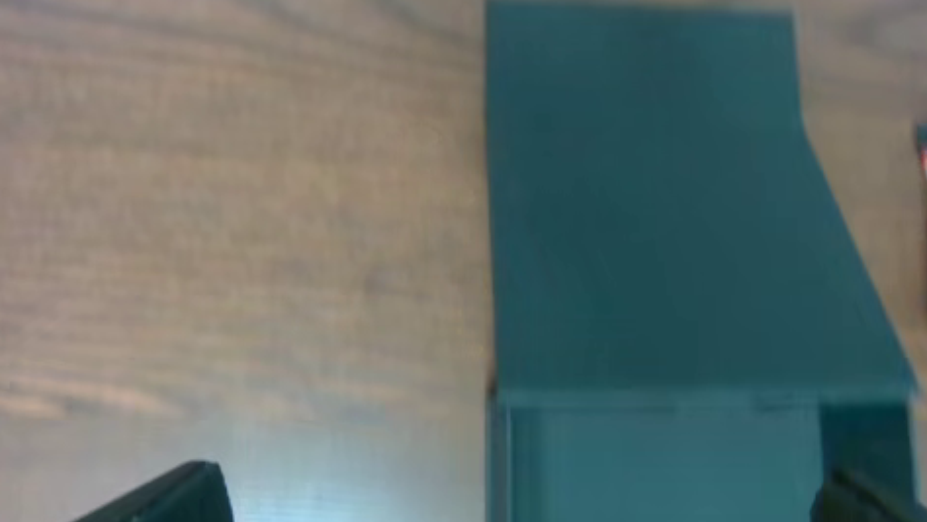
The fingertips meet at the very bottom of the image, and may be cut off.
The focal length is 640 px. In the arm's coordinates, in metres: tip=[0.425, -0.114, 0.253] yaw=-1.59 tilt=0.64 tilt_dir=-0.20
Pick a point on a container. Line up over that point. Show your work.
Container: pixel (669, 272)
Spot straight below the gripper: (450, 414)
Gap right in the image: about 0.106 m
Gap up in the image: about 0.072 m
Image right, in the arm's axes = (cos(yaw), sin(yaw)) = (cos(-1.59), sin(-1.59)) = (-0.019, -1.000)
Image up, in the arm's axes = (-sin(yaw), cos(yaw)) = (1.000, -0.019)
Move = gap right * image right + gap up * image up = 0.106 * (-0.019, -1.000) + 0.072 * (1.000, -0.019) = (0.070, -0.107) m
Goal = tip + move = (0.425, -0.114) + (0.070, -0.107) = (0.495, -0.221) m
Length of the move = sqrt(0.070^2 + (-0.107)^2) = 0.128 m
Lined up before the move (within 0.02 m)? 0.128 >= 0.02, so no
